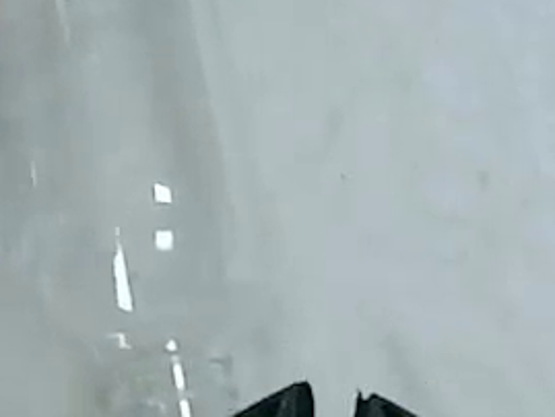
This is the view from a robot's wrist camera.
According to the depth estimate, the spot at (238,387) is 175 millimetres from the camera.
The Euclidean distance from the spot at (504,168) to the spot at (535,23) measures 44 millimetres.
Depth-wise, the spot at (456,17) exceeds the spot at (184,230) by 31 millimetres.
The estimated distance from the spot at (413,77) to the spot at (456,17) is 22 millimetres.
